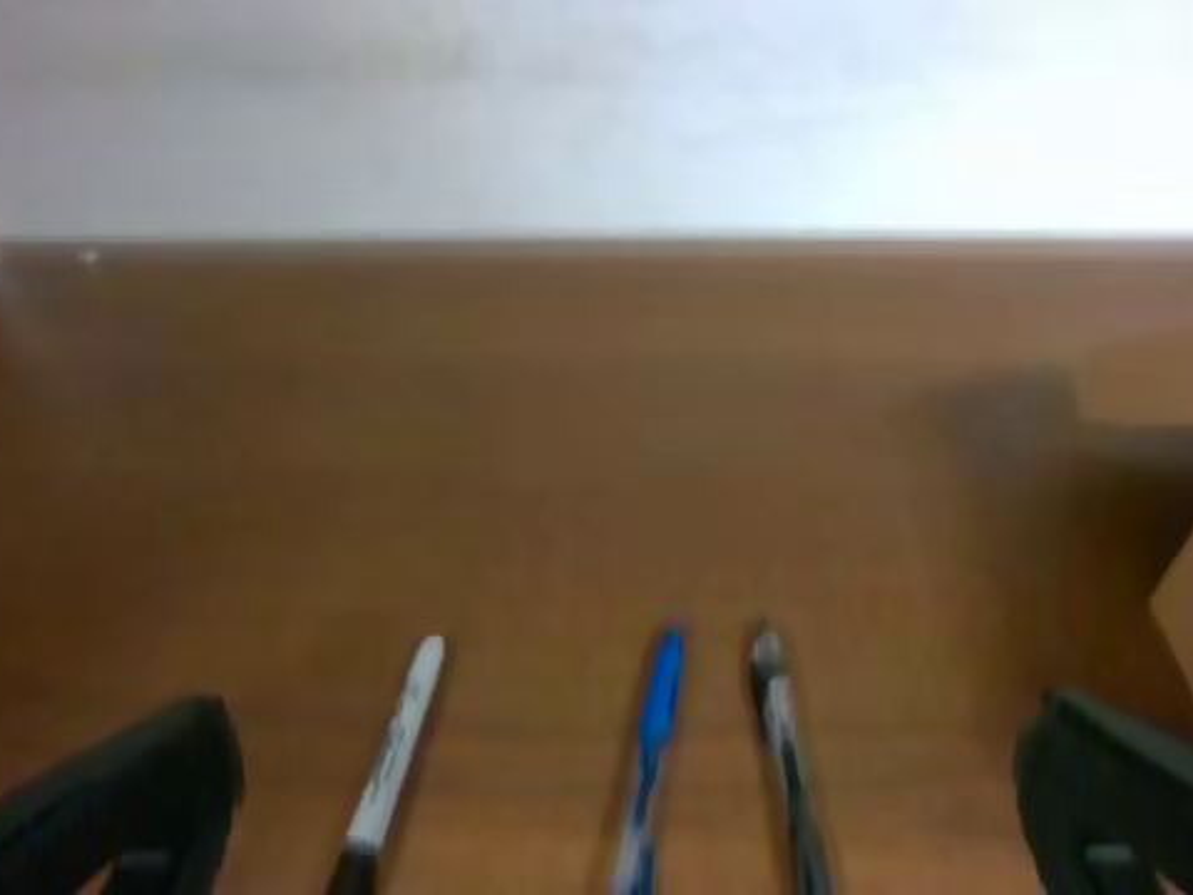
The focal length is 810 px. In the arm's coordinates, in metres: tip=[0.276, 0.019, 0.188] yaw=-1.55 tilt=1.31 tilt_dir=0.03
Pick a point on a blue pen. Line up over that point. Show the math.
Blue pen: pixel (635, 858)
Spot straight below the gripper: below the picture
Error right in the picture ~ -0.008 m
Error up in the picture ~ 0.064 m
Picture right, in the arm's axes = (cos(yaw), sin(yaw)) = (cos(-1.55), sin(-1.55)) = (0.021, -1.000)
Picture up, in the arm's axes = (-sin(yaw), cos(yaw)) = (1.000, 0.021)
Move = error right * picture right + error up * picture up = -0.008 * (0.021, -1.000) + 0.064 * (1.000, 0.021) = (0.064, 0.009) m
Target = tip + move = (0.276, 0.019) + (0.064, 0.009) = (0.340, 0.028) m
Length of the move = sqrt(0.064**2 + 0.009**2) = 0.065 m
Lined up before moving (within 0.02 m)? 0.065 >= 0.02, so no
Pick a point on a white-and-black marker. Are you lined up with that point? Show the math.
White-and-black marker: pixel (398, 757)
Spot straight below the gripper: below the picture
Error right in the picture ~ -0.095 m
Error up in the picture ~ 0.099 m
Picture right, in the arm's axes = (cos(yaw), sin(yaw)) = (cos(-1.55), sin(-1.55)) = (0.021, -1.000)
Picture up, in the arm's axes = (-sin(yaw), cos(yaw)) = (1.000, 0.021)
Move = error right * picture right + error up * picture up = -0.095 * (0.021, -1.000) + 0.099 * (1.000, 0.021) = (0.097, 0.097) m
Target = tip + move = (0.276, 0.019) + (0.097, 0.097) = (0.373, 0.116) m
Length of the move = sqrt(0.097**2 + 0.097**2) = 0.137 m
Lined up (within 0.02 m)? 0.137 >= 0.02, so no
